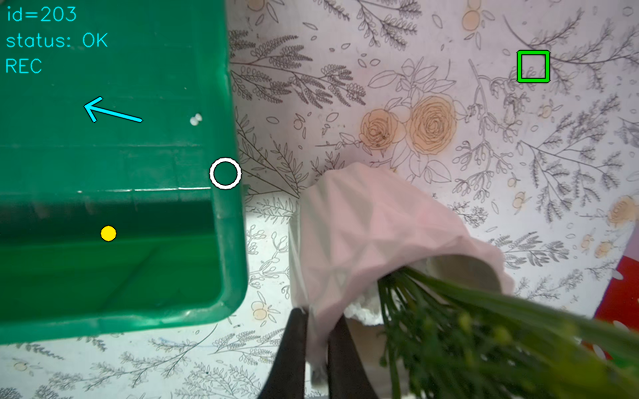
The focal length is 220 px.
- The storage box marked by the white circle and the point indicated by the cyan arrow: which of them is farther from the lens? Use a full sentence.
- In terms of distance to the camera, between the storage box marked by the white circle and the point indicated by the cyan arrow the larger belongs to the point indicated by the cyan arrow.
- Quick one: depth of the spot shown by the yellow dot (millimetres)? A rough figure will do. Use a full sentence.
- The spot shown by the yellow dot sits 147 millimeters from the camera.
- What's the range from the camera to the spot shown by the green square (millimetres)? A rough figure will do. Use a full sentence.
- The spot shown by the green square sits 165 millimeters from the camera.
